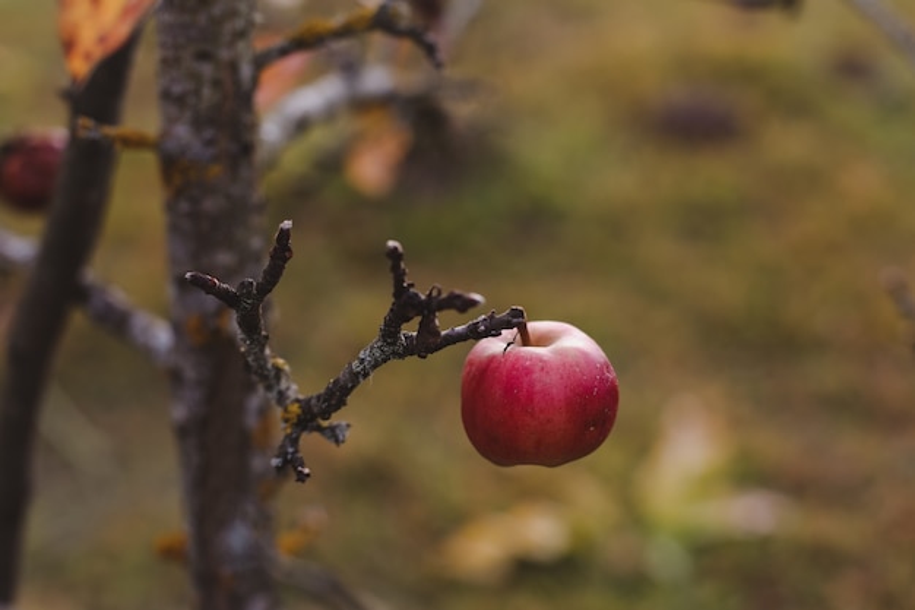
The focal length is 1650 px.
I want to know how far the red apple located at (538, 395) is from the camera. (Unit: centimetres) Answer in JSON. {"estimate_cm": 61.1}
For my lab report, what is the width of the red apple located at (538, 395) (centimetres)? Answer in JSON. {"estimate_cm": 5.9}
